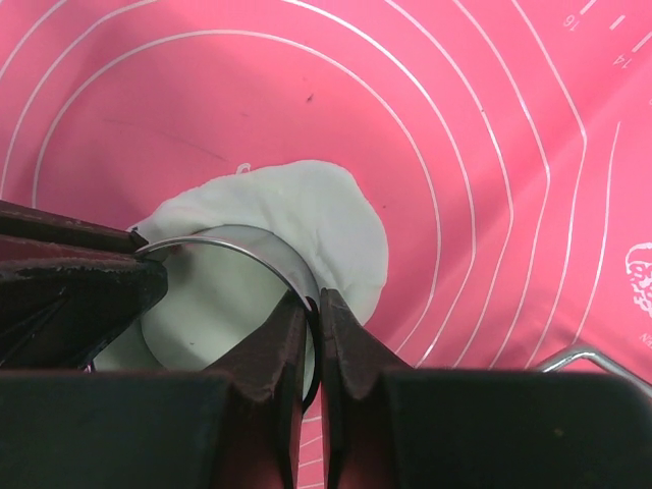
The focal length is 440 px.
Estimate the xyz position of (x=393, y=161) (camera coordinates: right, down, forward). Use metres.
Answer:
(0.022, -0.028, 0.147)

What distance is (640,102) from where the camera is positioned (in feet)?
0.451

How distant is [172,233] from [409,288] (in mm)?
85

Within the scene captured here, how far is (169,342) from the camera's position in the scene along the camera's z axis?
16.3cm

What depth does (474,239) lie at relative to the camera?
0.502 ft

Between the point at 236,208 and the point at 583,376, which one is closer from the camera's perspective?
the point at 583,376

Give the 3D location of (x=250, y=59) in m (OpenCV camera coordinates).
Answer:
(-0.024, -0.059, 0.140)

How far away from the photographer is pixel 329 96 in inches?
5.59

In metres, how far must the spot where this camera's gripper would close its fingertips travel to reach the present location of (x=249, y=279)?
0.024

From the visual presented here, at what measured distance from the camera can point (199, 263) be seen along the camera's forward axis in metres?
0.156

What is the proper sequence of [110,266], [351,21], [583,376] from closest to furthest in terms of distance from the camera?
[583,376] → [110,266] → [351,21]

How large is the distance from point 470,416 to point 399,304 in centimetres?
13.0

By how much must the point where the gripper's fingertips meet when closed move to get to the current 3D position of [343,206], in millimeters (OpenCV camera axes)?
(11, -31, 1)

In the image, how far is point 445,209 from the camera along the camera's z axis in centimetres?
15.1

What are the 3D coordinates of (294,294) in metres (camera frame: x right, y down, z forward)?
(-0.009, 0.015, 0.133)

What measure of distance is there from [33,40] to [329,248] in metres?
0.118

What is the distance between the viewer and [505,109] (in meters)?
0.141

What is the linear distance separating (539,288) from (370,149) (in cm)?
7.8

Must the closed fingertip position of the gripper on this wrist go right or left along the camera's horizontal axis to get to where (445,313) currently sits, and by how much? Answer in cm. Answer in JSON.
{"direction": "right", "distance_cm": 4.8}

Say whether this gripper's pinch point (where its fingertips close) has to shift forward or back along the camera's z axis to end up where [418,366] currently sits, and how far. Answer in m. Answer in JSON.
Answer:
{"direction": "forward", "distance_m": 0.019}

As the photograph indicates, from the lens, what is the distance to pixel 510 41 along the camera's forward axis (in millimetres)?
135

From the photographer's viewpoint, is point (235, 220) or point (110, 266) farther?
point (235, 220)

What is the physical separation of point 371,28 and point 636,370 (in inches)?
6.16

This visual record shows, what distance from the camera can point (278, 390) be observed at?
2.87 inches

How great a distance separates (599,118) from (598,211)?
0.101 feet

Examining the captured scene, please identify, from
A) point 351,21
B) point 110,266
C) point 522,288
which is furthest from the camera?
point 522,288

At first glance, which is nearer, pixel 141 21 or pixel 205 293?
pixel 141 21
